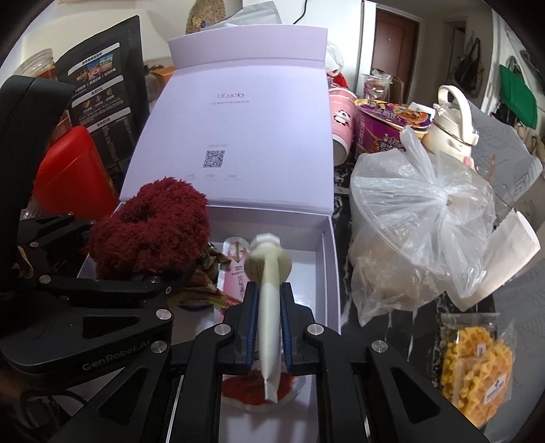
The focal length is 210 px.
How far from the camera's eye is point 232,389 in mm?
118

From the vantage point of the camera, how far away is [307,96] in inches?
7.67

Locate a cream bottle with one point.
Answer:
(450,126)

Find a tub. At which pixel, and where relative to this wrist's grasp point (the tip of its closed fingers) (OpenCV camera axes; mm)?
(419, 232), offset (103, -37, -12)

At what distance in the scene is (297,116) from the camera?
0.190 meters

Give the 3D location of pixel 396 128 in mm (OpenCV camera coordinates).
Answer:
(180, -145, 227)

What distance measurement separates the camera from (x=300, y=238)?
0.653 ft

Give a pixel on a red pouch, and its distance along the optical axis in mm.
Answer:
(252,388), 119 mm

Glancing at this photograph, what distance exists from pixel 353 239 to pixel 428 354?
0.486 ft

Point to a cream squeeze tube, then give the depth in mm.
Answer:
[269,307], 89 mm

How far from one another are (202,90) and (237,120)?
0.262 ft

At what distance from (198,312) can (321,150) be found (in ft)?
0.614

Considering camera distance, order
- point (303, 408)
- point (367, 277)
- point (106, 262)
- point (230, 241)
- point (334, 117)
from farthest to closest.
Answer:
point (334, 117) > point (230, 241) > point (367, 277) > point (303, 408) > point (106, 262)

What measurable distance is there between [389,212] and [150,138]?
0.831ft

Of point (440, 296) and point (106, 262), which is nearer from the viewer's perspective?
point (106, 262)

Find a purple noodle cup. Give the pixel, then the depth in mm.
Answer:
(385, 130), 239 mm

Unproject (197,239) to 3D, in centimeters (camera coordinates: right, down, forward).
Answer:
(-4.2, 0.4, 11.9)

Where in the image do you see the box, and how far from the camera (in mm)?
[327, 259], 166 mm

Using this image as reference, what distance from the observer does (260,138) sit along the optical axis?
0.188 meters

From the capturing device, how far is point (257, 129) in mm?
190

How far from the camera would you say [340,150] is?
0.286 m

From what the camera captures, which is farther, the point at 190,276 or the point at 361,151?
the point at 361,151

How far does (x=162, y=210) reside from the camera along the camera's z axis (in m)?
0.116
